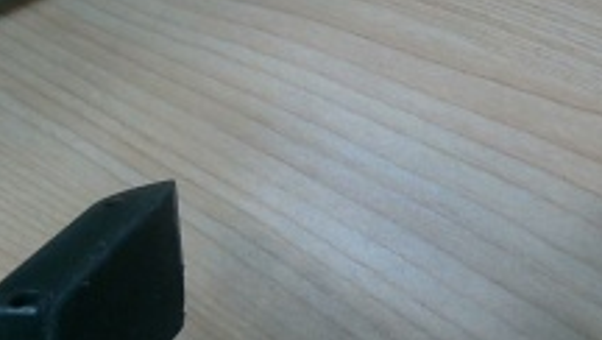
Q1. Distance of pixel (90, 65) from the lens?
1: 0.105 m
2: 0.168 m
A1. 2

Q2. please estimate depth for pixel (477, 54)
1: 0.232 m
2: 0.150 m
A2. 2

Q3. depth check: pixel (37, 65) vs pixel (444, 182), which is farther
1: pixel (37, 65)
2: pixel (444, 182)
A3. 1

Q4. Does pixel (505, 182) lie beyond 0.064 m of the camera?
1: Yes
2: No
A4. 1

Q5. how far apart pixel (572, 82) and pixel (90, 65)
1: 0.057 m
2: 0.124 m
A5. 2

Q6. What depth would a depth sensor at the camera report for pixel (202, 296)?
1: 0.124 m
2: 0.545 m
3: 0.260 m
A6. 1

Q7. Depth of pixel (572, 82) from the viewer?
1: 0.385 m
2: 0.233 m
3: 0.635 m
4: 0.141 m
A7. 4

